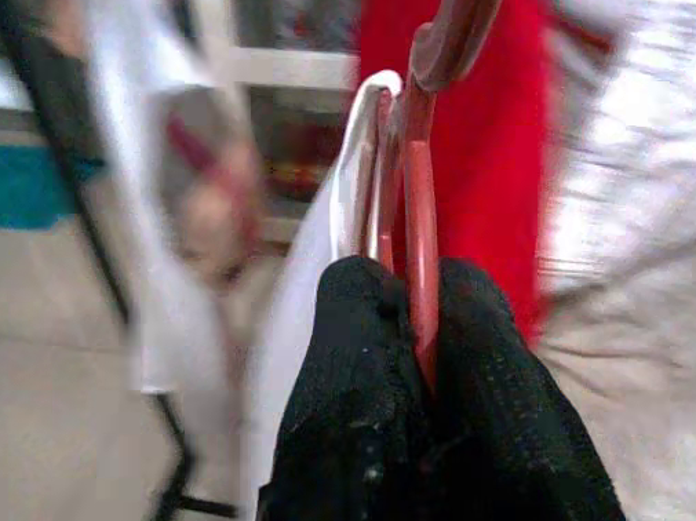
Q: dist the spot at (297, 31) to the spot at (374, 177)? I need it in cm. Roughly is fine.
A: 91 centimetres
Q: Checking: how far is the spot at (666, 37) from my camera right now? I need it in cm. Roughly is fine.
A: 27 centimetres
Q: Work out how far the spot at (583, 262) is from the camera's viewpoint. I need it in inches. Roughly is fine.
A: 14 inches
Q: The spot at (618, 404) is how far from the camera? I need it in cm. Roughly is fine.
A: 44 centimetres
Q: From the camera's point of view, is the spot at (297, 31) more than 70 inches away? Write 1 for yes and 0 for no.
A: 0
